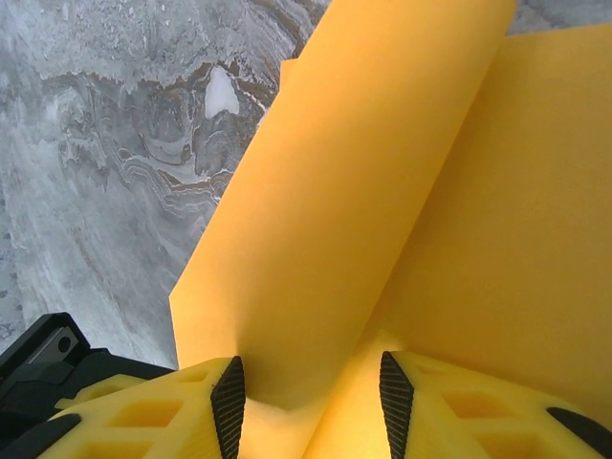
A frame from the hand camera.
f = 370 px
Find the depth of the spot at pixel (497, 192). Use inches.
Somewhere near 2.8 in.

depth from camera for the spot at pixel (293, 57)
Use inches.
Approximately 4.2 in.

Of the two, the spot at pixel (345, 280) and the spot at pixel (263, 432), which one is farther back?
My answer is the spot at pixel (263, 432).

